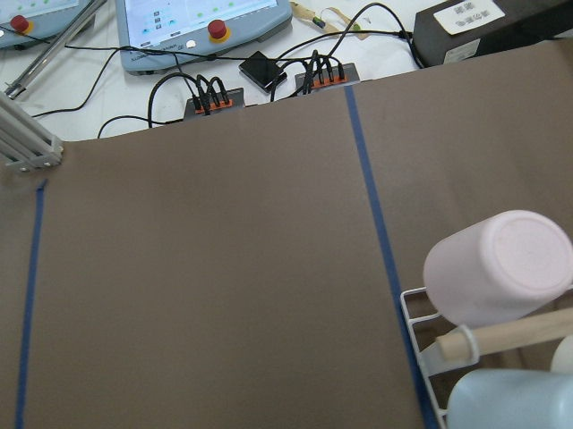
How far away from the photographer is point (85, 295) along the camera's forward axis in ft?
1.500

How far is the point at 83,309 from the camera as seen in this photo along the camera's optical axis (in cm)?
45.1

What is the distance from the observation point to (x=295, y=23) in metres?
0.697

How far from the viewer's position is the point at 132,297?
447 mm

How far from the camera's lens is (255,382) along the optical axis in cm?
39.3

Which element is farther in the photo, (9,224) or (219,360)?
(9,224)

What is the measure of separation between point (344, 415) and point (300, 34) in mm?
575

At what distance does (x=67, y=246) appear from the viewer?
485mm

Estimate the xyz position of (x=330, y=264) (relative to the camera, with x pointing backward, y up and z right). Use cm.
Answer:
(-42.5, -5.2, 4.4)

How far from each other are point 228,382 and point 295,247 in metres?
0.148

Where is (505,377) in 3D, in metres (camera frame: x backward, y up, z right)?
(-0.251, -0.100, 0.133)

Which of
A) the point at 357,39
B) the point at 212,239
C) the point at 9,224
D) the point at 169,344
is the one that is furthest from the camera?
the point at 357,39

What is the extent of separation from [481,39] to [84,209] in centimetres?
55.6

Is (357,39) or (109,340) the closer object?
(109,340)

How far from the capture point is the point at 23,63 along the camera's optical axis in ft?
2.535

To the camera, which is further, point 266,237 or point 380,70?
point 380,70

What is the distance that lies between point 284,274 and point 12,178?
38.7 centimetres

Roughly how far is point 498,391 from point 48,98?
79.1 cm

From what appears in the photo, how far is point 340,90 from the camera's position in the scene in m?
0.506

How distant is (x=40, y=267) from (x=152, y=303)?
152 mm

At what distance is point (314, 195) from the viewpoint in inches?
18.03

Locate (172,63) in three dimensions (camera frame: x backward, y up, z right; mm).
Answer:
(-677, 246, -189)

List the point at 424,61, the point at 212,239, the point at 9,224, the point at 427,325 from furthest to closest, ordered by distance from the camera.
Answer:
the point at 424,61 → the point at 9,224 → the point at 212,239 → the point at 427,325
